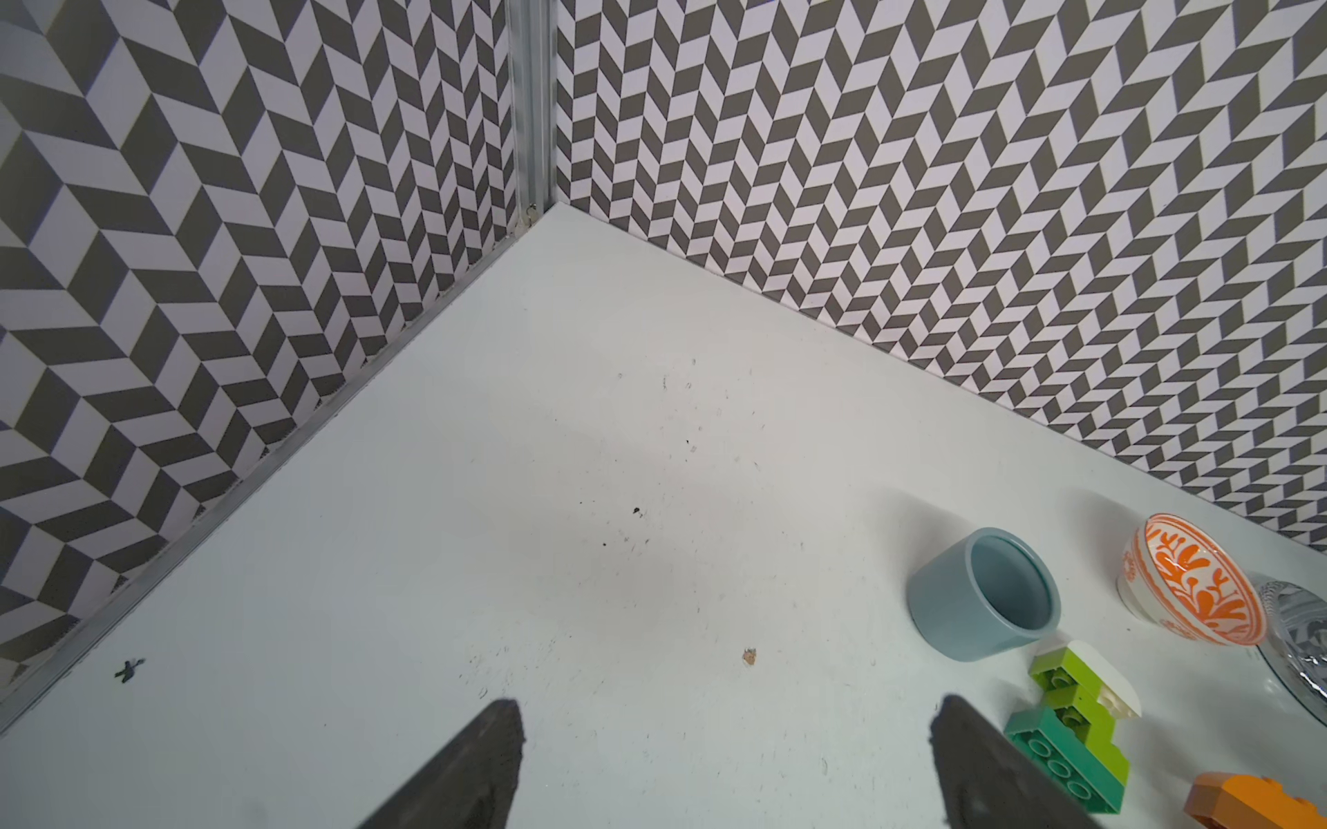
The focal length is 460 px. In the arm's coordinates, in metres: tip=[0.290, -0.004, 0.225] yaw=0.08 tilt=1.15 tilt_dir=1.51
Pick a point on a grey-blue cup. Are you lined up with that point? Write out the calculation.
Grey-blue cup: at (965, 617)
Where the gripper would land, going straight down: (594, 786)
Gap right in the image ≈ 0.238 m
Gap up in the image ≈ 0.091 m
Image right, in the arm's axes = (cos(yaw), sin(yaw)) = (cos(0.08), sin(0.08)) = (0.997, 0.080)
Image up, in the arm's axes = (-sin(yaw), cos(yaw)) = (-0.080, 0.997)
Move = gap right × image right + gap up × image up = 0.238 × (0.997, 0.080) + 0.091 × (-0.080, 0.997) = (0.230, 0.110) m
Target = tip + move = (0.290, -0.004) + (0.230, 0.110) = (0.520, 0.106) m
Distance to move = √(0.230² + 0.110²) = 0.255 m
Lined up (within 0.02 m)? 0.255 ≥ 0.02, so no
